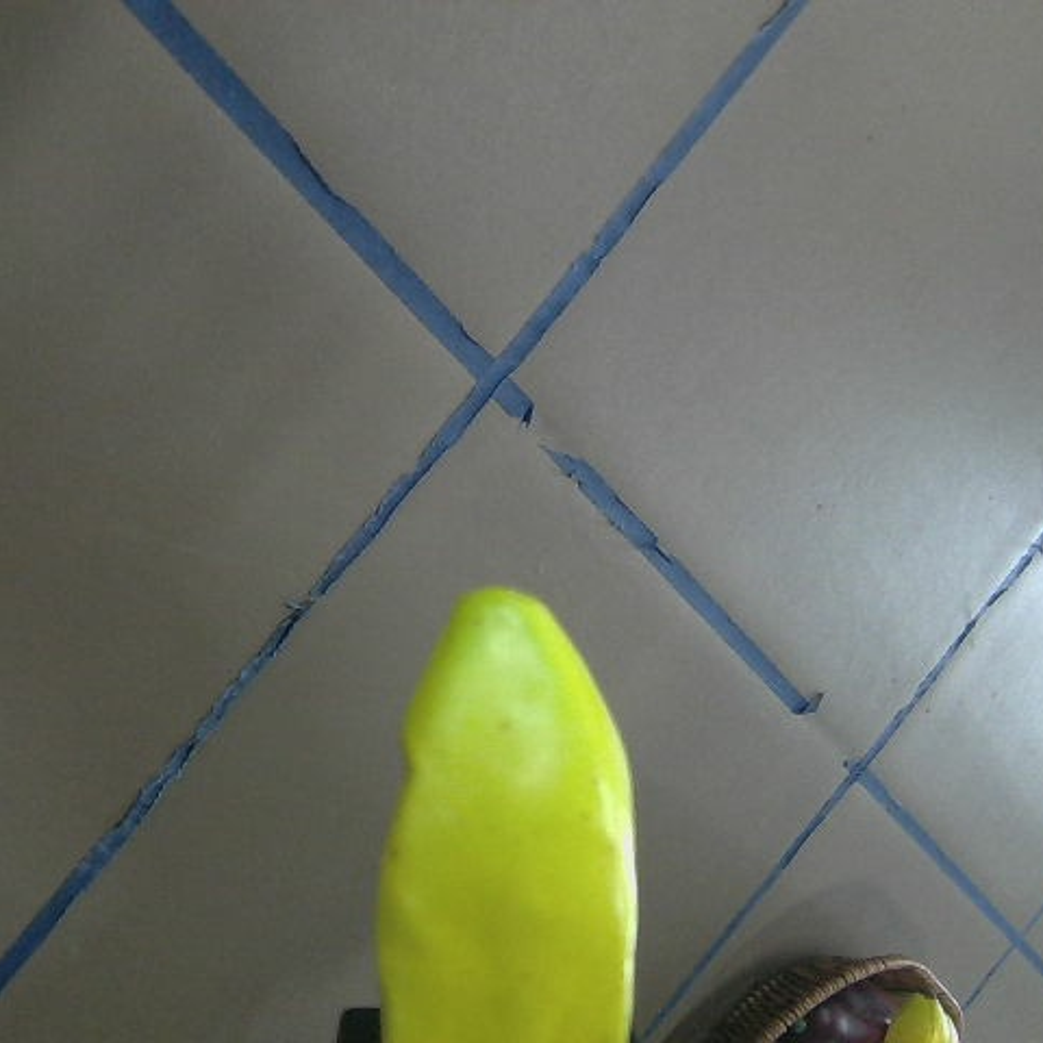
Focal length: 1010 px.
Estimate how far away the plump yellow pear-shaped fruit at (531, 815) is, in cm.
13.8
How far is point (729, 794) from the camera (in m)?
0.55
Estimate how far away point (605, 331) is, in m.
0.39
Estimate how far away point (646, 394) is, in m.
0.41
